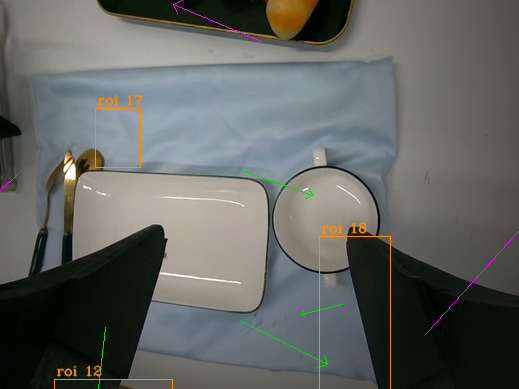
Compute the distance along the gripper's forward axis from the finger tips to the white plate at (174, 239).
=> around 125 millimetres
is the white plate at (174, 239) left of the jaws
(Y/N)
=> Y
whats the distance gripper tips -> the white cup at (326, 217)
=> around 215 millimetres
